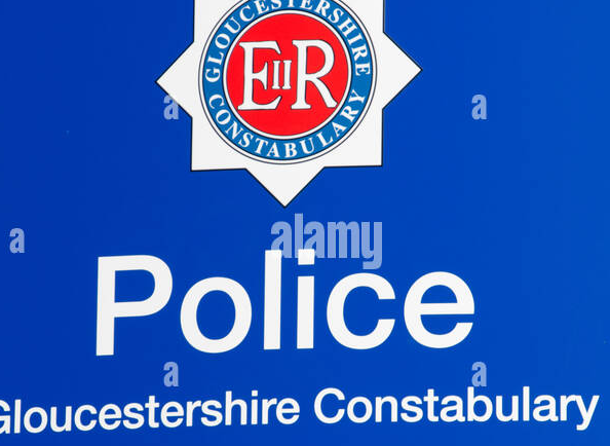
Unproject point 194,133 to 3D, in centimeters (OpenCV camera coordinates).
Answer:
(-28, -23, 1084)

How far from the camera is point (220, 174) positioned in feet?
35.5

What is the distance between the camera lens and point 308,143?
1075 centimetres

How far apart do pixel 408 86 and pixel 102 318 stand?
97 centimetres

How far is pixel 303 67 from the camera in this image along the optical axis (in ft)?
35.2

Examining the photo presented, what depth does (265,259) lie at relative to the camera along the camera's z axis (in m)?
10.7

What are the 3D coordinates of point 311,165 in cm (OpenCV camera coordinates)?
(2, -14, 1074)

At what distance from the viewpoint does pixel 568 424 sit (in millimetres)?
10358

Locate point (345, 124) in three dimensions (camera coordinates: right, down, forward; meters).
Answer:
(0.10, -0.25, 10.76)

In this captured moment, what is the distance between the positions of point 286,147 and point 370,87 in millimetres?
261

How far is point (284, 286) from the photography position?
35.1ft

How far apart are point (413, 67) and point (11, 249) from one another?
1.14 meters

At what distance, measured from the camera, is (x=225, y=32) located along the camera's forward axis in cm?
1087

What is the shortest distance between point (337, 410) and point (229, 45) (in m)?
1.00

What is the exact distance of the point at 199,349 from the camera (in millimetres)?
10662

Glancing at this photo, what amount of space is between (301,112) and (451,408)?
2.84 ft

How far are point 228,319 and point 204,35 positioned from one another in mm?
756

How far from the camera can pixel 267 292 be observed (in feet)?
35.1
